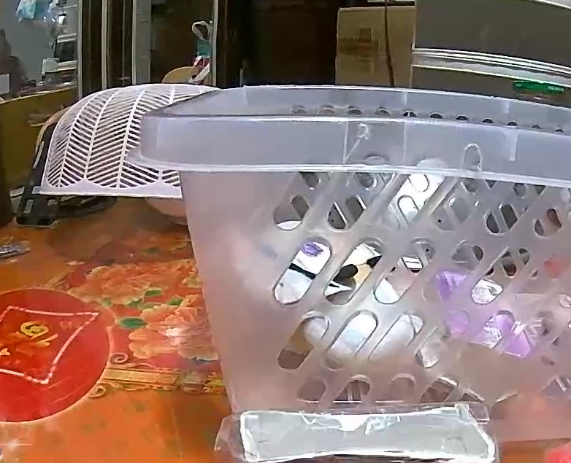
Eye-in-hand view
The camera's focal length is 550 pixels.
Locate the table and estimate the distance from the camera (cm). column 20, row 354, 28.9 centimeters
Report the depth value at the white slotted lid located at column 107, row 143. 39.2 centimeters
